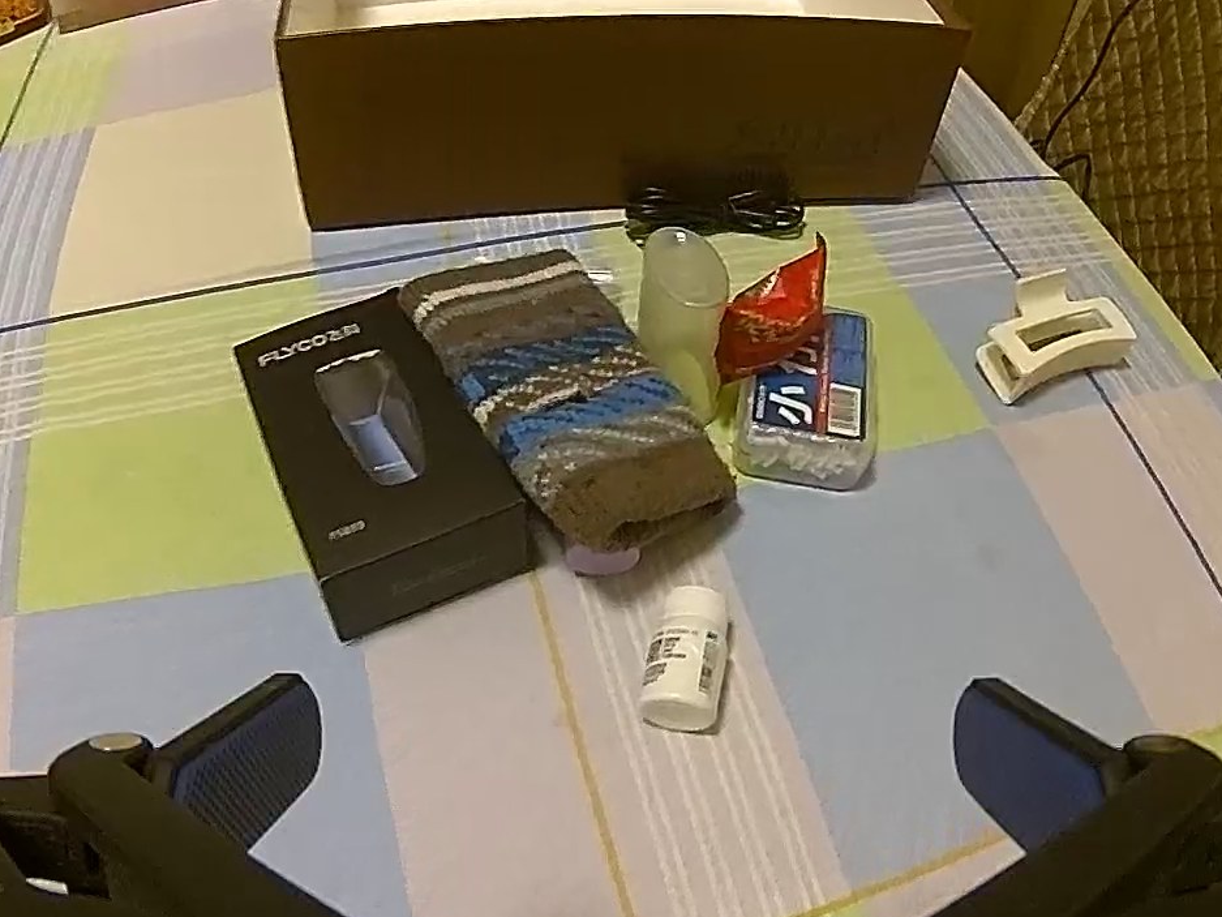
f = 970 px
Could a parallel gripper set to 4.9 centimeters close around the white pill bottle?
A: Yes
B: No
A
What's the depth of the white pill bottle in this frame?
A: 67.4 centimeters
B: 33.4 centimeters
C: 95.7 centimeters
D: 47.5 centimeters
B
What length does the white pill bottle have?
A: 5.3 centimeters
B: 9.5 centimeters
A
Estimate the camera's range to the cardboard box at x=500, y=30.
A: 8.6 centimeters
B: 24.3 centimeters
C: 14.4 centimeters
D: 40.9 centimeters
D
